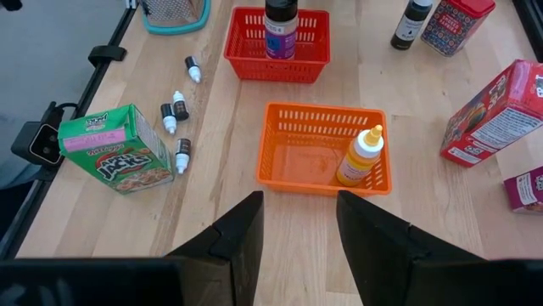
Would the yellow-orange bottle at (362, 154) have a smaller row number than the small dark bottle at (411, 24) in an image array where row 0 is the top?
no

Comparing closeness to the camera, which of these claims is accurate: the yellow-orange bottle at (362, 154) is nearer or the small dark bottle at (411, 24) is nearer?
the yellow-orange bottle is nearer

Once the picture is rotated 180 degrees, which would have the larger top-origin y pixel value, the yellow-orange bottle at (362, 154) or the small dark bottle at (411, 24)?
the small dark bottle

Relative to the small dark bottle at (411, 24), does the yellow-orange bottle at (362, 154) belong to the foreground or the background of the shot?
the foreground

